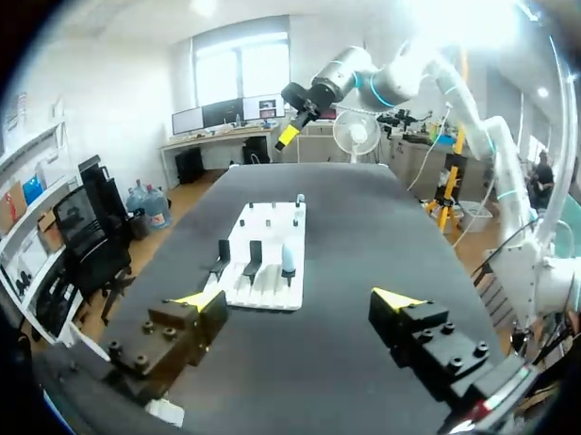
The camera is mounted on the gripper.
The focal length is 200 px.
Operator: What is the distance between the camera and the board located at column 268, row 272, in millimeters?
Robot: 317 millimeters
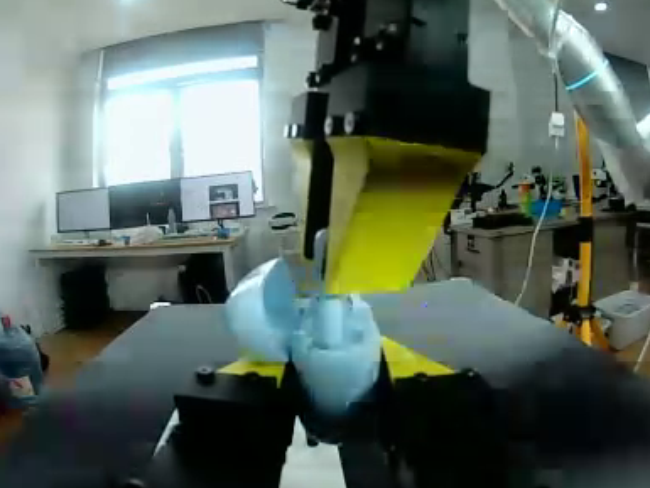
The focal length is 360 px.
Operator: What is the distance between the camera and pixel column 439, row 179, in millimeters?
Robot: 60 millimeters
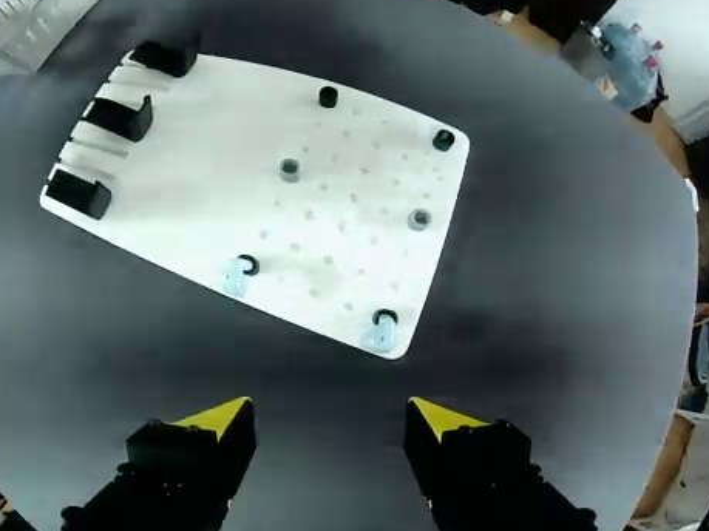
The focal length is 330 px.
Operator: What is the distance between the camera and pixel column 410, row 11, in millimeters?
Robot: 237 millimeters
